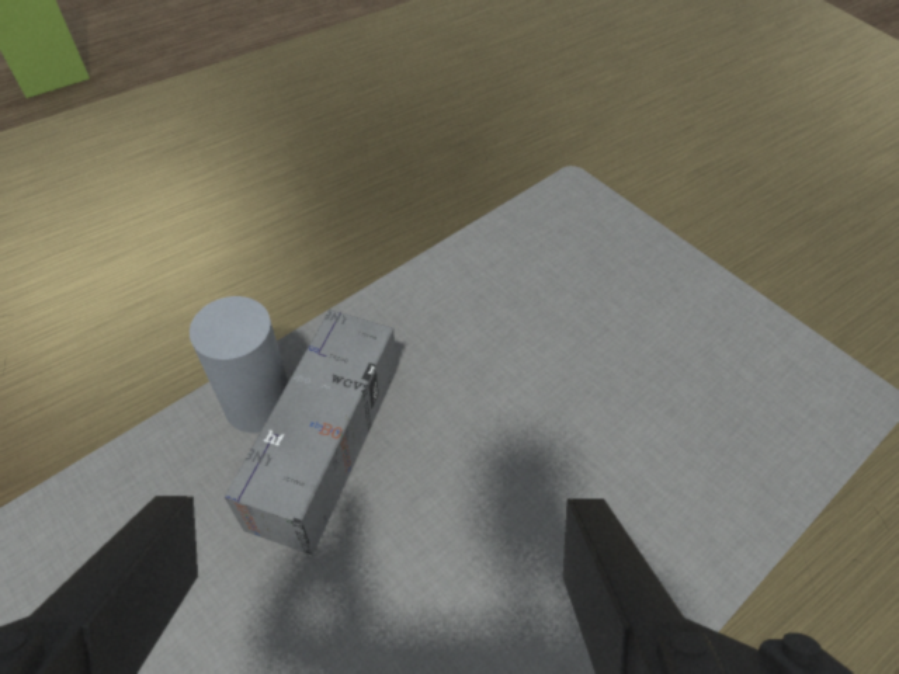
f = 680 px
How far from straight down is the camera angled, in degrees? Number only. 36
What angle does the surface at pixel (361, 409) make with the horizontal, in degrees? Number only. 88
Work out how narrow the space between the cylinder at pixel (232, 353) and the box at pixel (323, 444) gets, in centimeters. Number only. 0.8
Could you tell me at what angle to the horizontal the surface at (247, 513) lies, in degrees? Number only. 90
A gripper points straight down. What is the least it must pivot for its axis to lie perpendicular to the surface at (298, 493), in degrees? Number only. 0
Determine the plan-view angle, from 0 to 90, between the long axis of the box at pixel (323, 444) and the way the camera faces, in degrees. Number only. 15
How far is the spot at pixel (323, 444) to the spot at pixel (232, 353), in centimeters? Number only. 5.3
